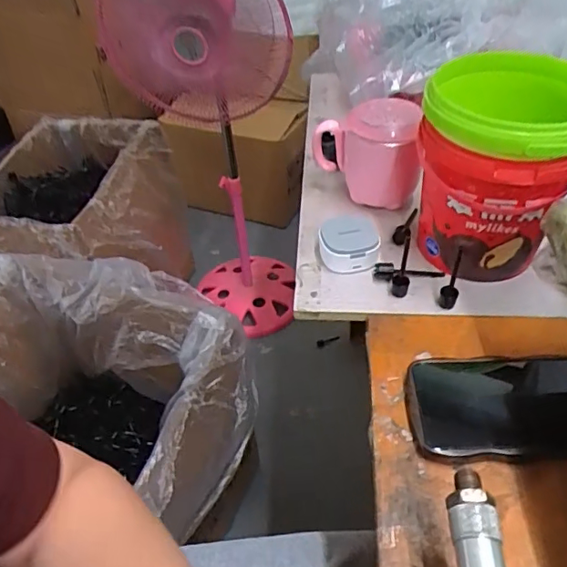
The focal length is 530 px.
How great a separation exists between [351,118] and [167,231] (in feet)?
2.87

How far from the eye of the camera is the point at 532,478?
1.094 ft

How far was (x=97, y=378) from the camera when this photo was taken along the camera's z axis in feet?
3.50

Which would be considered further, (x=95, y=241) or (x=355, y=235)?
(x=95, y=241)

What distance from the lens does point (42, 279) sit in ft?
2.90

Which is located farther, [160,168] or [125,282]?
[160,168]

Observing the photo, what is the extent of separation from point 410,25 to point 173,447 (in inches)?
22.23

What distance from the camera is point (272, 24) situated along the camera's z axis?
102.9 centimetres

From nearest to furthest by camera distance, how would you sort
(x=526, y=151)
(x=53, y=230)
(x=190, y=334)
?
(x=526, y=151) → (x=190, y=334) → (x=53, y=230)

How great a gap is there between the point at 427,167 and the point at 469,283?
0.356ft

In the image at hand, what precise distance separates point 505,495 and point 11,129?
2115 mm

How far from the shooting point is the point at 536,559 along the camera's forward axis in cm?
29.8

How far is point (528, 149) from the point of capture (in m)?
0.37

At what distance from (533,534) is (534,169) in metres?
0.24

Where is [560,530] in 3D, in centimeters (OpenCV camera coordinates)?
(16.6, 14.8, 31.0)

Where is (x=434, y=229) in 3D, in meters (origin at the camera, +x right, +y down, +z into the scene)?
(0.134, -0.048, 0.472)

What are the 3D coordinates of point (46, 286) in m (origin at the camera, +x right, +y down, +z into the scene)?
(-0.389, 0.006, 0.868)

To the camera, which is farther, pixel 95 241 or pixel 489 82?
pixel 95 241

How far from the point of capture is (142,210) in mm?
1210

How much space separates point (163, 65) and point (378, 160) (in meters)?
0.63

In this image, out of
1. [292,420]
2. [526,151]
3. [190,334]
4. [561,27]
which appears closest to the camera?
[526,151]

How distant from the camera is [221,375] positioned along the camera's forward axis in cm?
73.9

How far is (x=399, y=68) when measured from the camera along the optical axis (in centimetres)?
54.8
